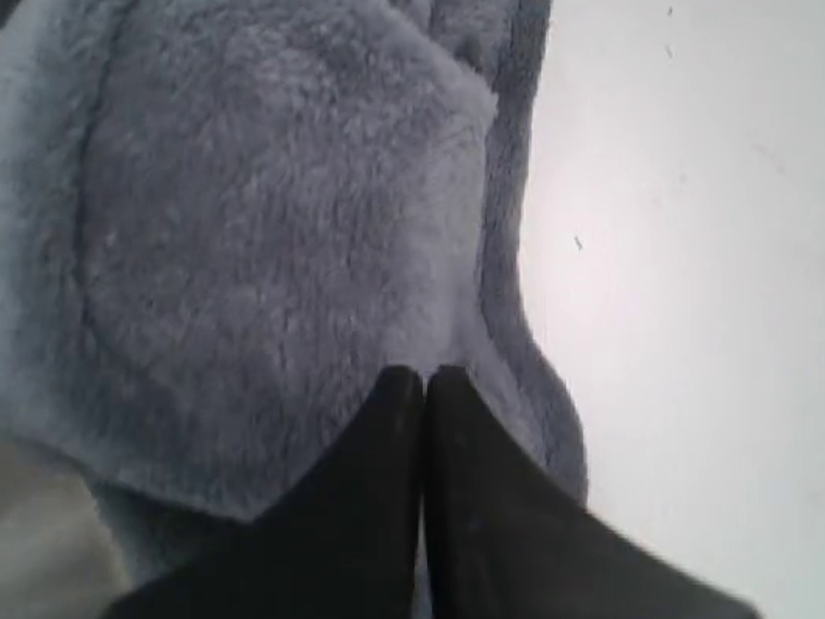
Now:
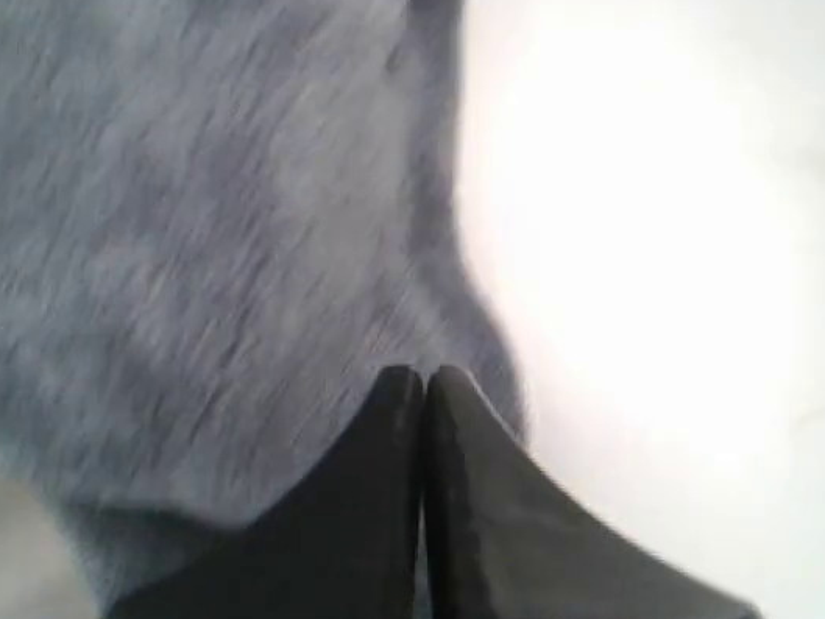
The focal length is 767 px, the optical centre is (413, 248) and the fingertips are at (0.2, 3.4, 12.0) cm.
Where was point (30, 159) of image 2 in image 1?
[175, 195]
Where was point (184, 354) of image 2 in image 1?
[317, 389]
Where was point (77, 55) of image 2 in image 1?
[227, 110]
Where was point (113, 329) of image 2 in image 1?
[249, 357]
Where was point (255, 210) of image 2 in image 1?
[385, 264]
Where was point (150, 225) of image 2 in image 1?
[290, 266]
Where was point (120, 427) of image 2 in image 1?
[253, 452]
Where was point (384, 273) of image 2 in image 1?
[462, 324]
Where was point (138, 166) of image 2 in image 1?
[282, 212]
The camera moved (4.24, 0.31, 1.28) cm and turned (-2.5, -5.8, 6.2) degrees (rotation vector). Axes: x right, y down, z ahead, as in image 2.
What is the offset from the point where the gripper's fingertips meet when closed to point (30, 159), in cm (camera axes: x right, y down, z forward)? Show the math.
Same point in image 1: (175, 195)
Lens distortion: small
Corrected for the turn = (175, 195) rotated by (2.5, 5.8, -6.2) degrees = (251, 184)
Parallax in x = 251 - 30 = 221 px
Pixels from centre = 251 - 413 = -162 px
Depth = (focal length * move right - pixels from centre * move ahead) / parallax = (767 * 4.24 - (-162) * 1.28) / 221 = (3252.08 - (-207.36)) / 221 = 3459.44 / 221 = 15.7 cm
Right of the camera = (x - centre x) * depth / focal length = (30 - 413) * 15.7 / 767 = -7.8 cm
Down from the camera = (y - centre y) * depth / focal length = (159 - 248) * 15.7 / 767 = -1.8 cm
Offset = (right, down, depth) - fingertips = (-7.8, -1.8, 15.7) - (0.2, 3.4, 12.0) = (-8.0, -5.2, 3.7) cm
Would closing now pinch that exact spot? no
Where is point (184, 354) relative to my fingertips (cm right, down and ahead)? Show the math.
Same point in image 1: (317, 389)
Lens distortion: small
Corrected for the turn = (317, 389) rotated by (2.5, 5.8, -6.2) degrees = (409, 359)
Parallax in x = 409 - 184 = 225 px
Pixels from centre = 409 - 413 = -4 px
Depth = (focal length * move right - pixels from centre * move ahead) / parallax = (767 * 4.24 - (-4) * 1.28) / 225 = (3252.08 - (-5.12)) / 225 = 3257.2 / 225 = 14.5 cm
Right of the camera = (x - centre x) * depth / focal length = (184 - 413) * 14.5 / 767 = -4.3 cm
Down from the camera = (y - centre y) * depth / focal length = (354 - 248) * 14.5 / 767 = 2.0 cm
Offset = (right, down, depth) - fingertips = (-4.3, 2.0, 14.5) - (0.2, 3.4, 12.0) = (-4.5, -1.4, 2.5) cm
Would closing now pinch that exact spot? no
